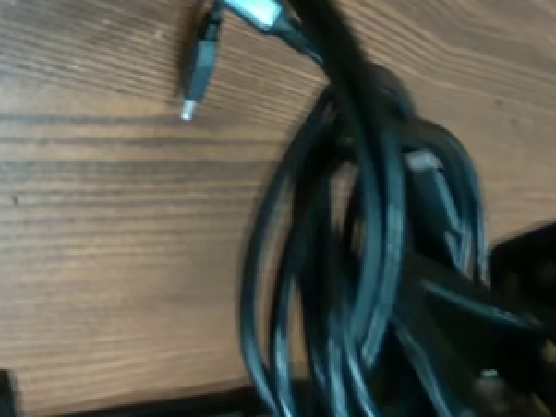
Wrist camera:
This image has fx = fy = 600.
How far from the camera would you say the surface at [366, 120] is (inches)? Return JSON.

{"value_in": 5.4}

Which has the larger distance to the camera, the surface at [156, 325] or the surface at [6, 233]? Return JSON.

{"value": "surface at [156, 325]"}

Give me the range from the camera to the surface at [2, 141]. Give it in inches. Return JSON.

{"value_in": 8.9}

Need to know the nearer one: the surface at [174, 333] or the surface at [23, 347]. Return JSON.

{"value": "surface at [23, 347]"}

